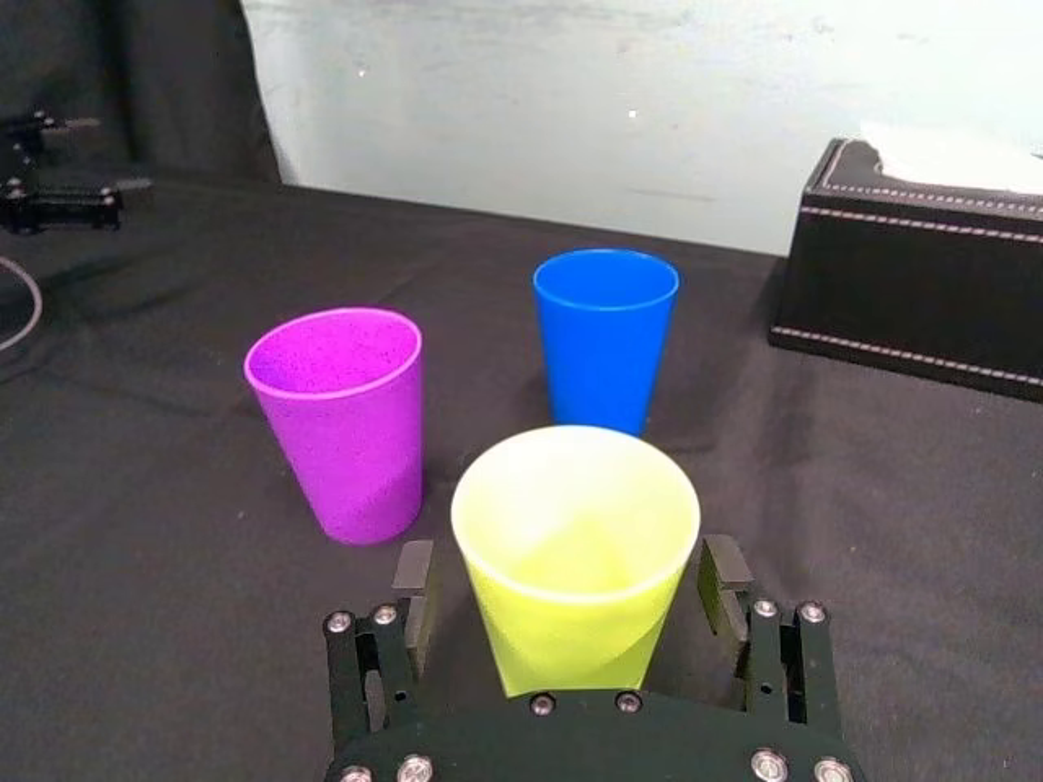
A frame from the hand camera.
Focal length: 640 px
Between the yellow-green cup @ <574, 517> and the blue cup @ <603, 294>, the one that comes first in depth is the yellow-green cup.
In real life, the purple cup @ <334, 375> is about 93 mm long.
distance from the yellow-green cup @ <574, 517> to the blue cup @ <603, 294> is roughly 154 mm
